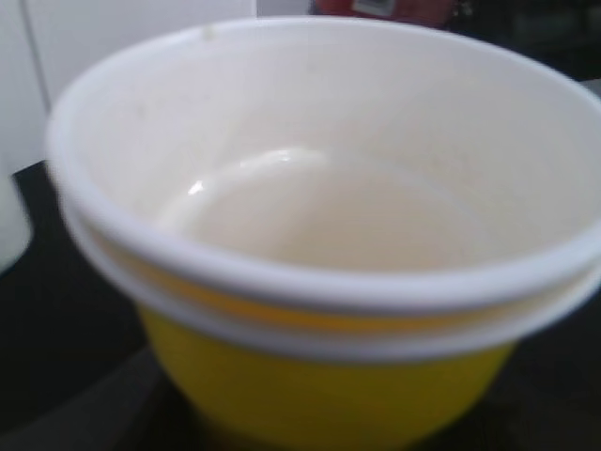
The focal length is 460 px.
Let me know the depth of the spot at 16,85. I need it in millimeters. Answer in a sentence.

The spot at 16,85 has a depth from the camera of 460 millimeters.

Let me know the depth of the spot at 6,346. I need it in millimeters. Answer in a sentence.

The spot at 6,346 has a depth from the camera of 260 millimeters.

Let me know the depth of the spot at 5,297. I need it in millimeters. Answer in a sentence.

The spot at 5,297 has a depth from the camera of 294 millimeters.

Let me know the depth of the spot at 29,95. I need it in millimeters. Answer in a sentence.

The spot at 29,95 has a depth from the camera of 473 millimeters.

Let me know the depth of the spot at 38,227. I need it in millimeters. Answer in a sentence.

The spot at 38,227 has a depth from the camera of 347 millimeters.

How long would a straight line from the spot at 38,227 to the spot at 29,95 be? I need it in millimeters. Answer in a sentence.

distance from the spot at 38,227 to the spot at 29,95 is roughly 198 millimeters

